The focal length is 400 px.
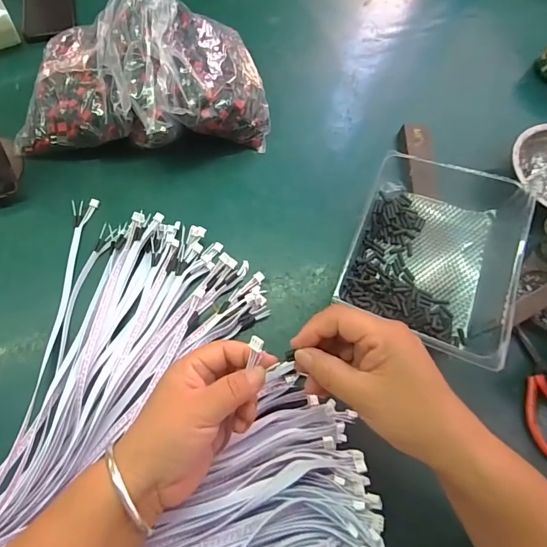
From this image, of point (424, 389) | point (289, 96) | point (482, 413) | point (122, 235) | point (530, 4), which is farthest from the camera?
point (530, 4)

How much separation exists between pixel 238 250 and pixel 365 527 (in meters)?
0.244

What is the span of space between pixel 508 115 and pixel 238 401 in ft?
2.166

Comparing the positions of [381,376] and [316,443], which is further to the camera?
[316,443]

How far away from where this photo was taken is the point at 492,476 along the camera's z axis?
26.8cm

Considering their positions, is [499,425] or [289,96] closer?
[499,425]

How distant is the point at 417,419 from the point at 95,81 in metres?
0.413

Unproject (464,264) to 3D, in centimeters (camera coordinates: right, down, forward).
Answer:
(18.1, -1.4, 42.7)

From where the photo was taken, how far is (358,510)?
320 millimetres

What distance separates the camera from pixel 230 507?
12.58 inches

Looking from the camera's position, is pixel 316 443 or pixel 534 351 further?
pixel 534 351

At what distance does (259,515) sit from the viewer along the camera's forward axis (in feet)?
1.061

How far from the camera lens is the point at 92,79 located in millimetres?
382

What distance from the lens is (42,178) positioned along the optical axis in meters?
0.418

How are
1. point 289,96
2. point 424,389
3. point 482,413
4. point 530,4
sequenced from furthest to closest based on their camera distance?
point 530,4, point 289,96, point 482,413, point 424,389

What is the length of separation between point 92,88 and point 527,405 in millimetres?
513

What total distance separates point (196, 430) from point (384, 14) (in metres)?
0.608

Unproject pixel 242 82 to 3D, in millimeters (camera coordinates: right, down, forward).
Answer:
(-36, -214, 418)

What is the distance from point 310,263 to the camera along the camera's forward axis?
0.428m

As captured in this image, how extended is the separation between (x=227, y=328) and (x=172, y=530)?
0.156 metres

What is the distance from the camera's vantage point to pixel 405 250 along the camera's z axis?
433 mm

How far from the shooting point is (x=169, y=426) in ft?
0.888

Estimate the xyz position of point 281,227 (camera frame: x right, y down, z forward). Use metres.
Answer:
(0.005, -0.053, 0.438)
